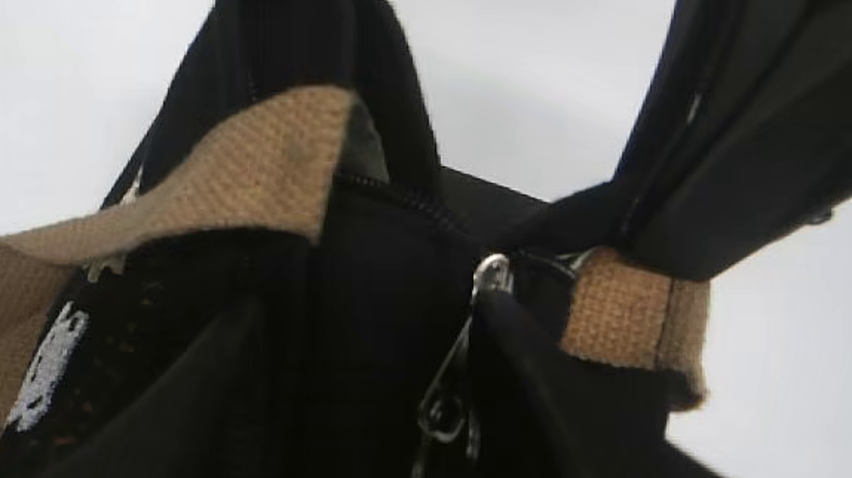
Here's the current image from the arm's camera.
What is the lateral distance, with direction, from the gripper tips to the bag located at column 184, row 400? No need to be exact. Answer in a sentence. The left/right gap between the gripper fingers and the bag located at column 184, row 400 measures 1 in to the left.
